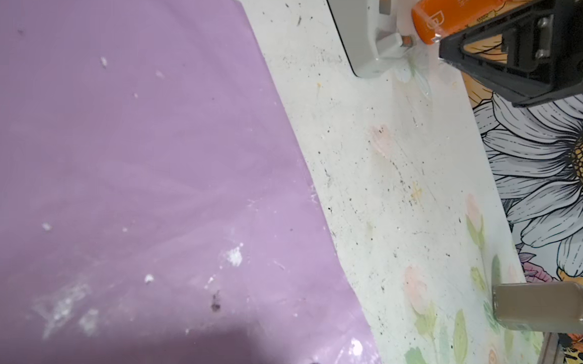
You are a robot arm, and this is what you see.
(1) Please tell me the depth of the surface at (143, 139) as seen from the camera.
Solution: The surface at (143, 139) has a depth from the camera of 8.5 centimeters.
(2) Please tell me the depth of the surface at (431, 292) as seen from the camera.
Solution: The surface at (431, 292) has a depth from the camera of 32.0 centimeters.
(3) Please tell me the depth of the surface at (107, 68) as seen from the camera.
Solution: The surface at (107, 68) has a depth from the camera of 8.3 centimeters.
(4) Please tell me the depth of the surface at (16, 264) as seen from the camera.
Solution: The surface at (16, 264) has a depth from the camera of 6.3 centimeters.
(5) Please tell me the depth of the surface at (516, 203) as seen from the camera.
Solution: The surface at (516, 203) has a depth from the camera of 57.6 centimeters.
